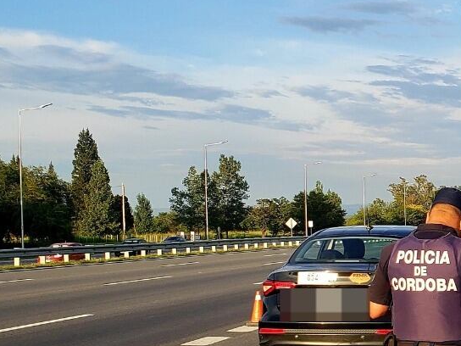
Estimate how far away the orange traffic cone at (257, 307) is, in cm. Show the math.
Opposite edges: (261, 290), (253, 326)
Physical span ≈ 39.0 cm
Span in pixels = sqrt((261 - 253)^2 + (326 - 290)^2) = 37 px
Focal length ≈ 990 px
Distance = focal length * physical span / span in pixels = 990 * 39.0 / 37 = 1043.5 cm
